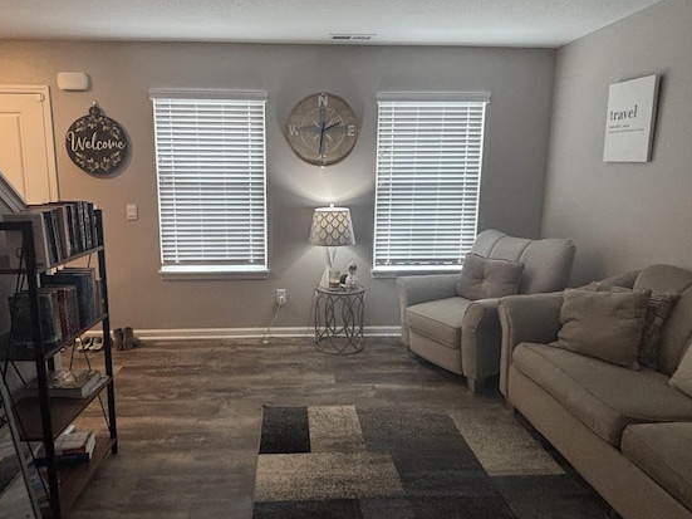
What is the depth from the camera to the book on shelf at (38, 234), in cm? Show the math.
Edge pixels: (29, 209), (40, 271)
Real size across the view: about 24.7 cm
Size in pixels = sqrt((40 - 29)^2 + (271 - 209)^2) = 63 px
Focal length: about 480 px
Distance = focal length * real size / size in pixels = 480 * 24.7 / 63 = 188.2 cm
